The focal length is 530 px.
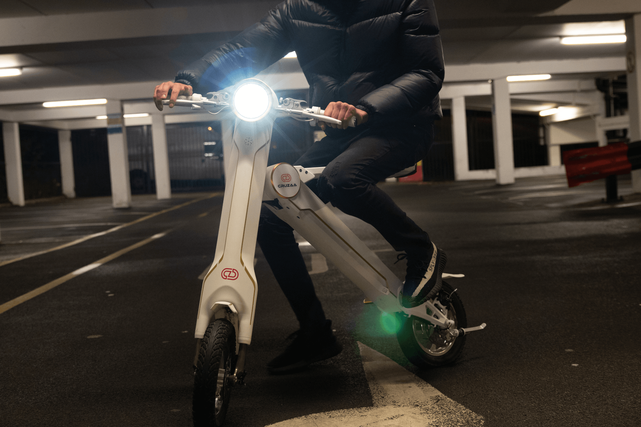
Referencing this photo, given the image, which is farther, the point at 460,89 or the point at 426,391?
the point at 460,89

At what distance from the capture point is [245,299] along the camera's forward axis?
70.2 inches

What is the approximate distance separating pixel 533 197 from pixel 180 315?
11286mm

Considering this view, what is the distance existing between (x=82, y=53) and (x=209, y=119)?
14198 mm

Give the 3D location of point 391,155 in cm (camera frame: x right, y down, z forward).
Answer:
(29, -24, 219)

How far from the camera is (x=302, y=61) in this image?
237cm

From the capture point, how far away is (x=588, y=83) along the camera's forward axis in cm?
2427

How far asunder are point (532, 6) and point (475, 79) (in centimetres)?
864

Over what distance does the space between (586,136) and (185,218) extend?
2586 centimetres

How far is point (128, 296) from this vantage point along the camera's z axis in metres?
4.33

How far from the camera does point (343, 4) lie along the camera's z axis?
222cm

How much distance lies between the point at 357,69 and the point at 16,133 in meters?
25.2

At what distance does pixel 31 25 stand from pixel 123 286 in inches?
335

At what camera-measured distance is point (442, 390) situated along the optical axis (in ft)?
7.11

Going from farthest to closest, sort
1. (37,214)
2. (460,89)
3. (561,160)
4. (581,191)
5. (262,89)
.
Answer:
(561,160) → (460,89) → (37,214) → (581,191) → (262,89)

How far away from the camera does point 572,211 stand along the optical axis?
30.5ft

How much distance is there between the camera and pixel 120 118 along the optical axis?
18.8 meters

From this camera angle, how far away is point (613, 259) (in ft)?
15.7

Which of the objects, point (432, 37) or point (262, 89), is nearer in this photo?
point (262, 89)

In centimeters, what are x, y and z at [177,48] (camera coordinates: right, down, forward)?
(-362, -418, 1339)

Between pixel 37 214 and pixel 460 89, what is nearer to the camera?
pixel 37 214

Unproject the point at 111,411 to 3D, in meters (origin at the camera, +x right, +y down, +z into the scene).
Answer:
(-0.84, 0.79, 2.12)

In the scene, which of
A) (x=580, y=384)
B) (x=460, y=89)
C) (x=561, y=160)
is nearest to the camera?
(x=580, y=384)
